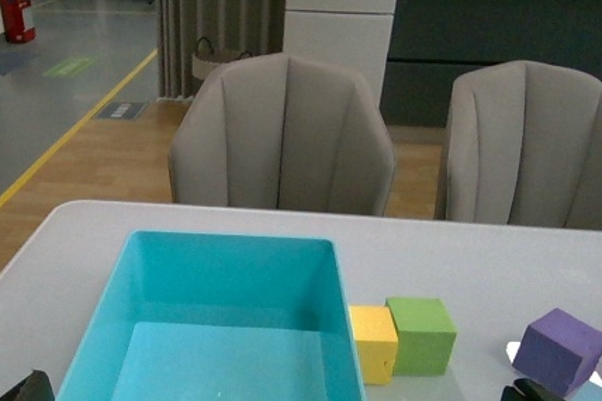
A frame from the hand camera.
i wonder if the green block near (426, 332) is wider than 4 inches no
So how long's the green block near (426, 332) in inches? 3.2
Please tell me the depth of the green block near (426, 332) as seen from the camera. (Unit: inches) 22.3
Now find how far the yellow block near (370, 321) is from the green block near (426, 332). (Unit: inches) 2.2
